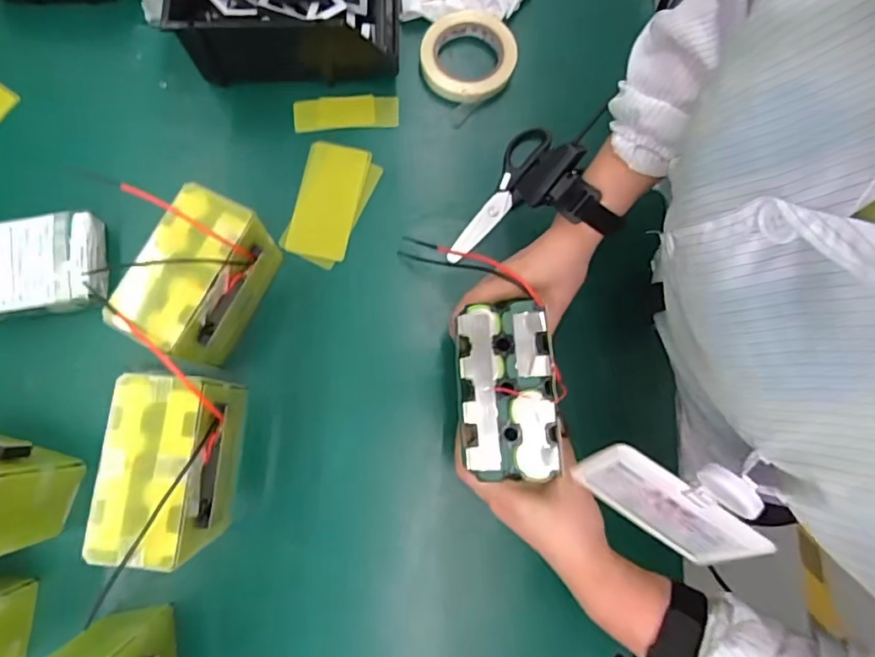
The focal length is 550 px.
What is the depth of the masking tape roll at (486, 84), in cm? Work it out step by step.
Opposite edges: (420, 56), (518, 56)
Physical span ≈ 12.2 cm
Apparent span = 518 − 420 = 98 px
Distance = focal length × physical span / apparent span = 550 × 12.2 / 98 = 68.5 cm
